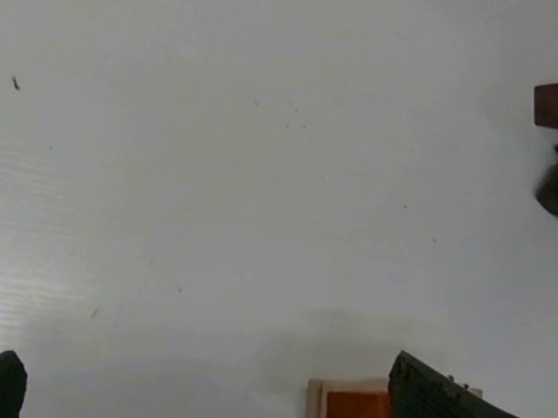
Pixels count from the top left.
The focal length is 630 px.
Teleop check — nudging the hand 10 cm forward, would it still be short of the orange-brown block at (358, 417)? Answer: No.
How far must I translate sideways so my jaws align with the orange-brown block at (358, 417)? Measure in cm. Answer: For the orange-brown block at (358, 417): 7.4 cm right.
